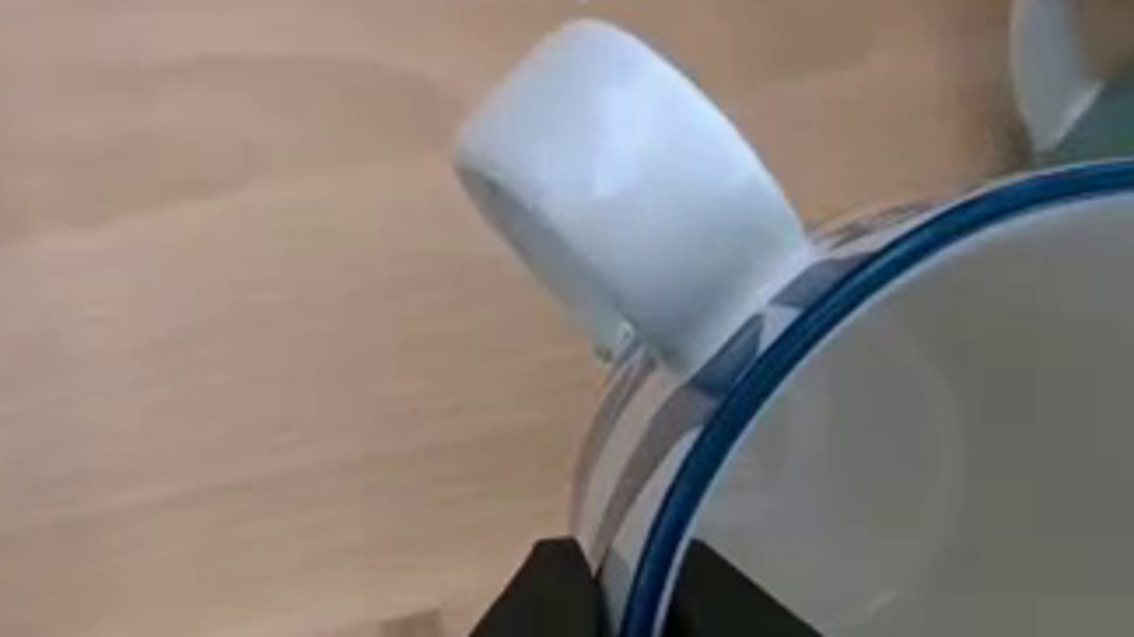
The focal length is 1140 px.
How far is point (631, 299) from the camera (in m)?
0.090
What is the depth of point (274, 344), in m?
0.223
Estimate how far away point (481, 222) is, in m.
0.228
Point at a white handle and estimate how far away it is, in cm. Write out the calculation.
Location: (621, 187)
Edge pixels: (535, 275), (722, 117)
Size in the image = √((722 - 535)² + (275 - 117)²) = 245 px
Actual size ≈ 2.0 cm
Distance = focal length × actual size / size in the image = 1140 × 2.0 / 245 = 9.3 cm
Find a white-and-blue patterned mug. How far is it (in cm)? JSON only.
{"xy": [1128, 428], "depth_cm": 13.0}
